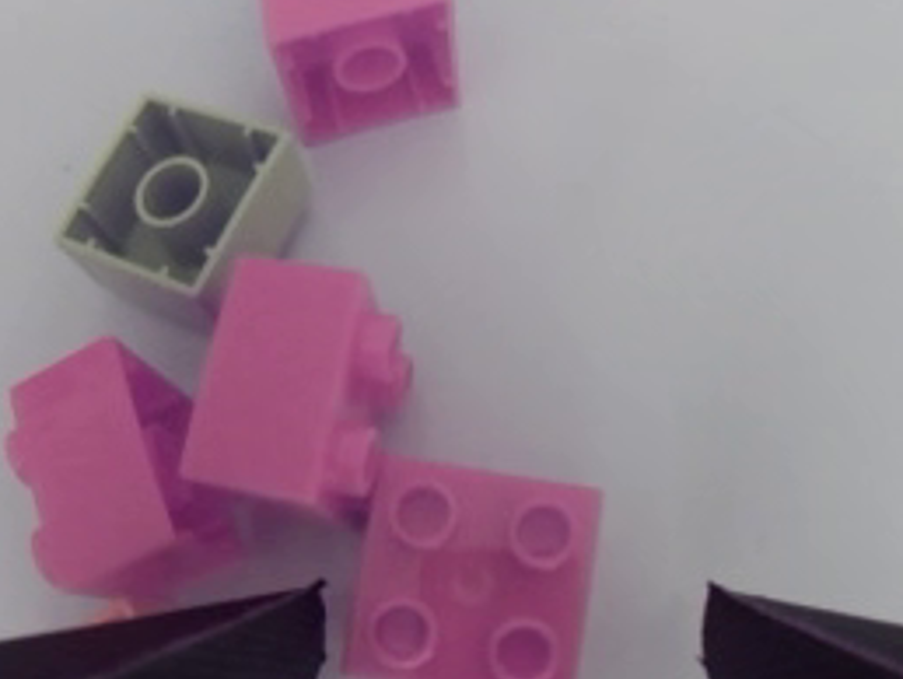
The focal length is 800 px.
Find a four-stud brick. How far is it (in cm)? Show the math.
Pixel: (477, 582)
Edge pixels: (361, 566), (586, 601)
Span in pixels = sqrt((586 - 361)^2 + (601 - 566)^2) = 228 px
Real span ≈ 3.1 cm
Distance from the camera = focal length * real span / span in pixels = 800 * 3.1 / 228 = 10.9 cm
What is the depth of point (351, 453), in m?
0.101
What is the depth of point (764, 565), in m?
0.124
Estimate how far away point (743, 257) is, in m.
0.139
